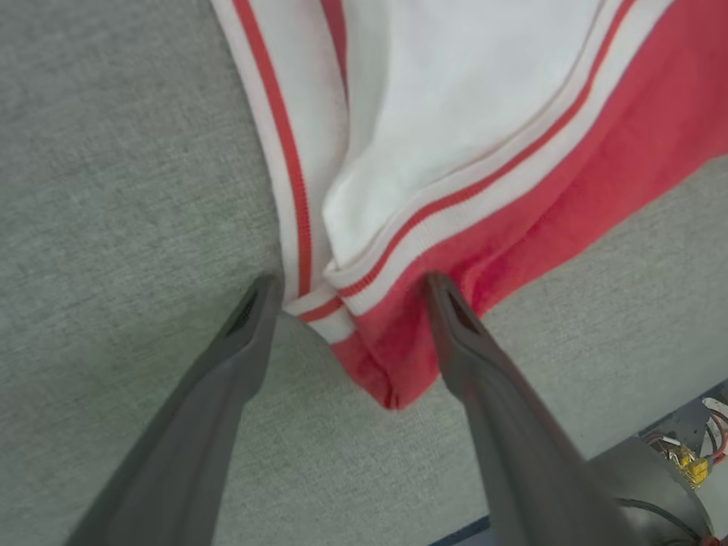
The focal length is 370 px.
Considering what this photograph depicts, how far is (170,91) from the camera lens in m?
0.082

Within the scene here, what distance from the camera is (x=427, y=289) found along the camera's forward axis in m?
0.102

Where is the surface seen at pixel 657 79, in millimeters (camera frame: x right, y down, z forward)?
(85, -56, 108)

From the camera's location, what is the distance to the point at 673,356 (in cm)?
16.7

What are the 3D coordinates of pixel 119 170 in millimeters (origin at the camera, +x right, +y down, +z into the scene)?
(-59, -25, 84)

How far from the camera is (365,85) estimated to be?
8.7 centimetres

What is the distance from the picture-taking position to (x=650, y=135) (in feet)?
0.370

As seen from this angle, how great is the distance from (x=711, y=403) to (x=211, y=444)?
67.5 cm

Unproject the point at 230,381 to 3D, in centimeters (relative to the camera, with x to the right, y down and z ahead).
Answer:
(-2.6, 2.1, 7.1)

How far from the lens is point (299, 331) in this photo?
0.110 metres

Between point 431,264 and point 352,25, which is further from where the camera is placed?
point 431,264

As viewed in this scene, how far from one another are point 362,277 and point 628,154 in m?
0.089

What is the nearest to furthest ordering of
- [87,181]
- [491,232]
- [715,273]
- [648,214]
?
[87,181] → [491,232] → [648,214] → [715,273]

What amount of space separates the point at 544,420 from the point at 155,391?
100mm

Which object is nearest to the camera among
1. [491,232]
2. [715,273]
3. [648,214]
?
[491,232]

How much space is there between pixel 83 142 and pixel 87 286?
1.42 inches

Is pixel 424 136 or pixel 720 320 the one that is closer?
pixel 424 136

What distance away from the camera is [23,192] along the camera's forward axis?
8.0 cm

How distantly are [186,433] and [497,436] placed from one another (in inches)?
2.13

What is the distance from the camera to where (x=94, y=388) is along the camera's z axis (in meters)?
0.099

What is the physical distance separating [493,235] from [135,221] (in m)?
0.095

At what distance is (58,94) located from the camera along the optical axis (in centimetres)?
7.6

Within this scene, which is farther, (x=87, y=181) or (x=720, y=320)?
(x=720, y=320)
